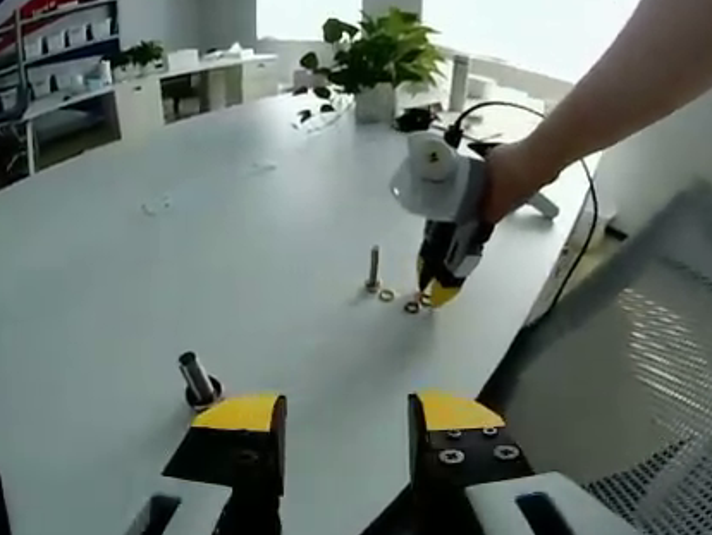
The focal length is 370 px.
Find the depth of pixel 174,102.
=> Approx. 3.62 m.
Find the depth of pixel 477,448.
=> Approx. 0.08 m.
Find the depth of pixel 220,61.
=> Approx. 2.85 m.
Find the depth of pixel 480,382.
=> Approx. 0.34 m.
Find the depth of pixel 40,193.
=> Approx. 0.65 m.
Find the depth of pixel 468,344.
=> Approx. 0.38 m.
